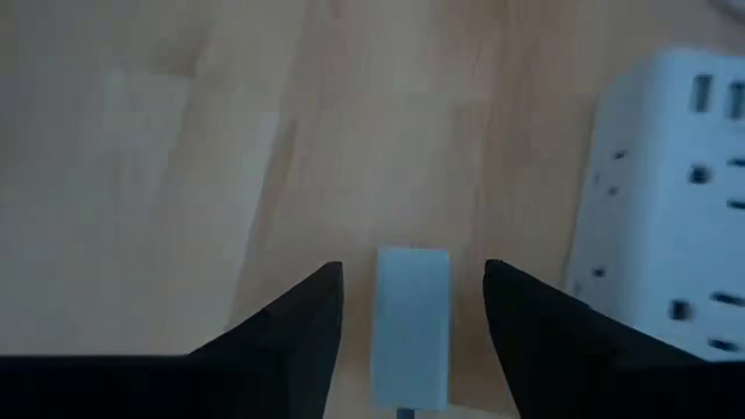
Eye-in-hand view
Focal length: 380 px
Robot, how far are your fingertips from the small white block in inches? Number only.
0.4

